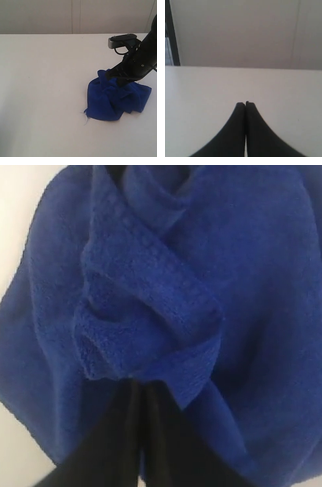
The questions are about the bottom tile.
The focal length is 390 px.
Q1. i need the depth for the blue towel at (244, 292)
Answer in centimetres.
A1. Approx. 17.8 cm

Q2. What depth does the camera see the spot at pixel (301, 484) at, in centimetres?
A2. Approx. 21.6 cm

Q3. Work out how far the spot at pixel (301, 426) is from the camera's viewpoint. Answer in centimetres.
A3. Approx. 17.9 cm

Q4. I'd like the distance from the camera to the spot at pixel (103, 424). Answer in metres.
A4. Approx. 0.089 m

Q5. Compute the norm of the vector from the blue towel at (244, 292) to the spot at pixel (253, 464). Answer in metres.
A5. Approx. 0.078 m

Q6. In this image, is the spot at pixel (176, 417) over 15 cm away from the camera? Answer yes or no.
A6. No

